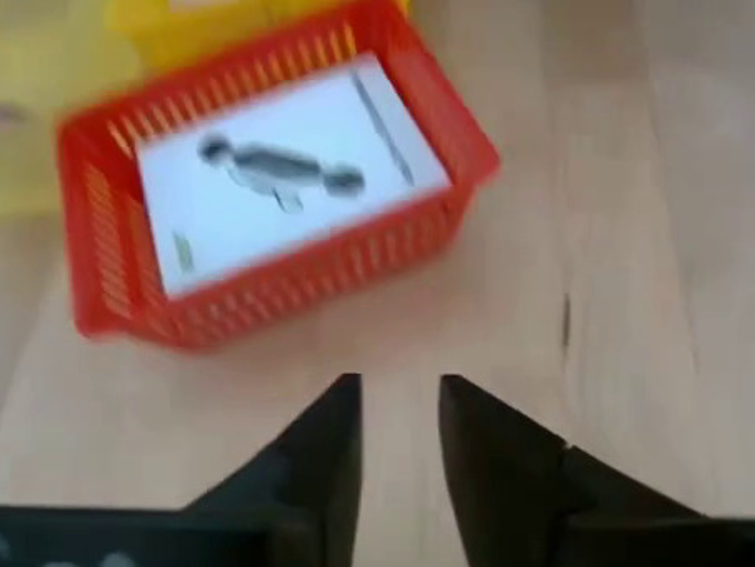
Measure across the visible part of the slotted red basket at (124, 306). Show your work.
Physical size ≈ 15.4 cm
Edges: (70, 258), (461, 100)
Size in the image = √((461 - 70)² + (258 - 100)²) = 422 px
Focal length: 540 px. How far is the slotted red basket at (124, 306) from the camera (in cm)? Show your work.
Distance from the camera = focal length × physical size / size in the image = 540 × 15.4 / 422 = 19.7 cm
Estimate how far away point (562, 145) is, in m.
0.244
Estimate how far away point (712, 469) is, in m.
0.177
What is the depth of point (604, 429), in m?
0.189
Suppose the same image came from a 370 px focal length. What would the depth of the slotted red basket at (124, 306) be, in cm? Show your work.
Distance from the camera = focal length × physical size / size in the image = 370 × 15.4 / 422 = 13.5 cm
